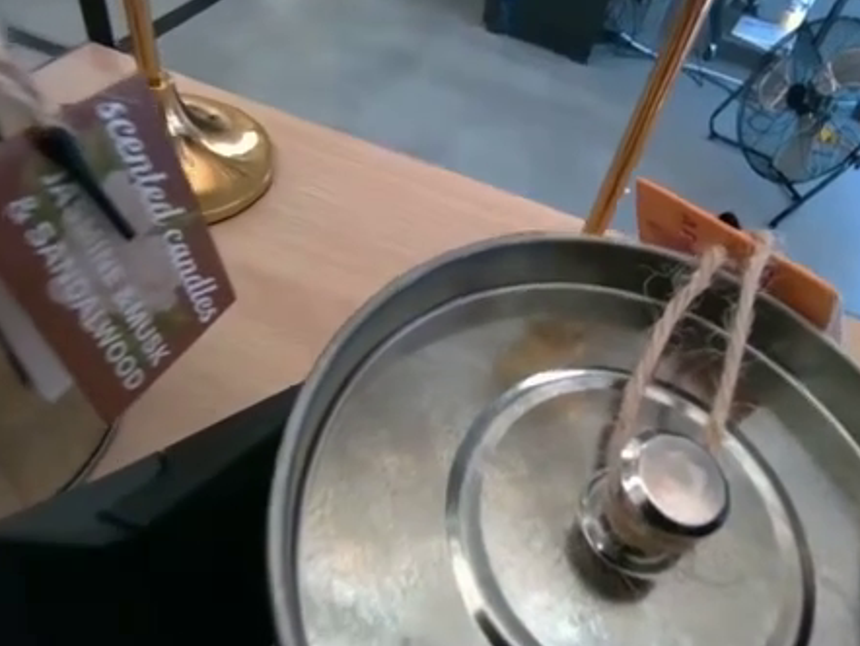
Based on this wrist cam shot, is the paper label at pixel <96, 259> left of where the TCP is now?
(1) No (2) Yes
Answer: 2
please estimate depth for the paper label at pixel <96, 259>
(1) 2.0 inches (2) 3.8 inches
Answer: 2
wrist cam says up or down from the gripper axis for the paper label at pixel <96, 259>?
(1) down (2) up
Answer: 2
